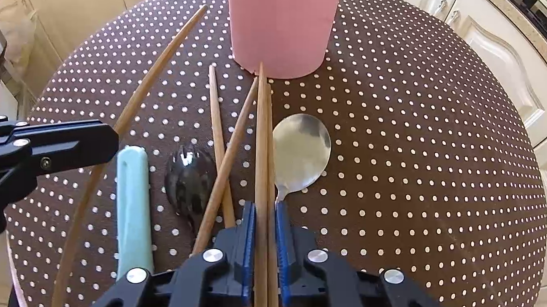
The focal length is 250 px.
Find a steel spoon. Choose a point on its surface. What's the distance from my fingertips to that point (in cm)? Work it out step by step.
Where the fingertips would meet: at (266, 215), depth ≈ 12.9 cm
Steel spoon: at (301, 148), depth ≈ 14.0 cm
Forward = object depth - fingertip depth = 14.0 - 12.9 = 1.1 cm
Right of the fingertips ≈ 2.0 cm
Down from the fingertips ≈ -3.6 cm
Straight-line distance = sqrt(forward^2 + right^2 + down^2) = sqrt(1.1^2 + 2.0^2 + (-3.6)^2) = 4.3 cm
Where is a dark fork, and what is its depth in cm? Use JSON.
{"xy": [188, 177], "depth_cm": 13.6}
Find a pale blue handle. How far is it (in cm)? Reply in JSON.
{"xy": [133, 203], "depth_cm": 12.2}
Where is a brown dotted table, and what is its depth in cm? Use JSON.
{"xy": [424, 161], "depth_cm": 15.0}
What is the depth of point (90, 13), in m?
0.759
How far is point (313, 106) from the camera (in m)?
0.167
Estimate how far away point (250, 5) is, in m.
0.135
